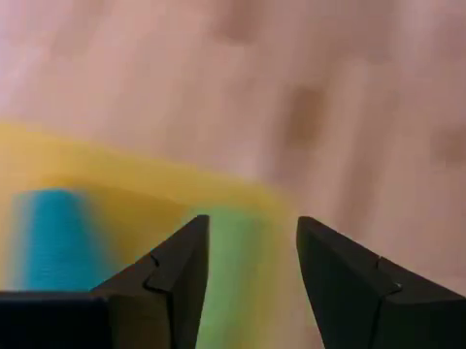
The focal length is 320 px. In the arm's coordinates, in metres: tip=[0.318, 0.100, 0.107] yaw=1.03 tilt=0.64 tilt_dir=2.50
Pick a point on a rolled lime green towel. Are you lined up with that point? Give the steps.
Rolled lime green towel: at (233, 262)
Spot straight below the gripper: (233, 252)
Gap right in the image ≈ 0.000 m
Gap up in the image ≈ -0.007 m
Image right, in the arm's axes = (cos(yaw), sin(yaw)) = (cos(1.03), sin(1.03)) = (0.515, 0.857)
Image up, in the arm's axes = (-sin(yaw), cos(yaw)) = (-0.857, 0.515)
Move = gap right · image right + gap up · image up = 0.000 · (0.515, 0.857) + (-0.007) · (-0.857, 0.515) = (0.006, -0.004) m
Target = tip + move = (0.318, 0.100) + (0.006, -0.004) = (0.324, 0.096) m
Length of the move = √(0.006² + (-0.004)²) = 0.007 m
Lined up (within 0.02 m)? 0.007 < 0.02, so yes
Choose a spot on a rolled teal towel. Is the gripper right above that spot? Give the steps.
Rolled teal towel: at (53, 242)
Spot straight below the gripper: (233, 252)
Gap right in the image ≈ -0.107 m
Gap up in the image ≈ 0.003 m
Image right, in the arm's axes = (cos(yaw), sin(yaw)) = (cos(1.03), sin(1.03)) = (0.515, 0.857)
Image up, in the arm's axes = (-sin(yaw), cos(yaw)) = (-0.857, 0.515)
Move = gap right · image right + gap up · image up = -0.107 · (0.515, 0.857) + 0.003 · (-0.857, 0.515) = (-0.058, -0.090) m
Target = tip + move = (0.318, 0.100) + (-0.058, -0.090) = (0.260, 0.010) m
Length of the move = √((-0.058)² + (-0.090)²) = 0.107 m
Lined up (within 0.02 m)? 0.107 ≥ 0.02, so no
